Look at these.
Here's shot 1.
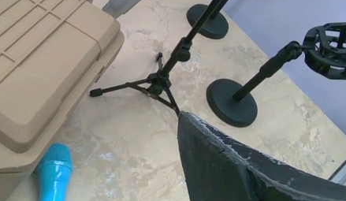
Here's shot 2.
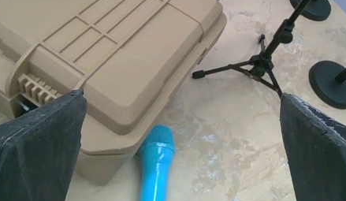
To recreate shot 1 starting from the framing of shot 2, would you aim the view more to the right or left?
Right.
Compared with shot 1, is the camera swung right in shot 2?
No.
